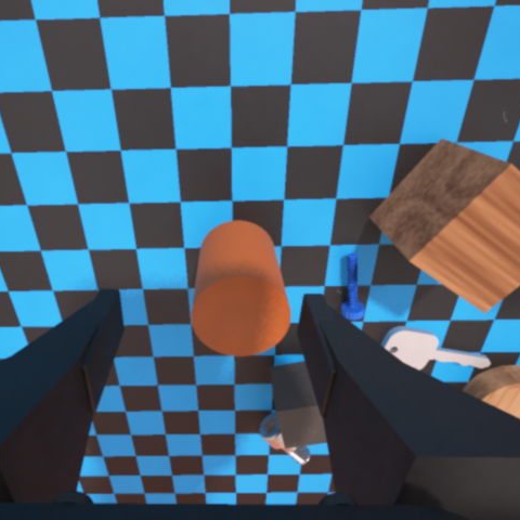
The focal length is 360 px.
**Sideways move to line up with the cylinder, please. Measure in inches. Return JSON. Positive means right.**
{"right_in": 0.3}

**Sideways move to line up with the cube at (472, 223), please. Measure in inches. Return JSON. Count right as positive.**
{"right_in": 3.0}

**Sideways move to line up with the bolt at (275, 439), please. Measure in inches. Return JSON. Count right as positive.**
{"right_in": 1.2}

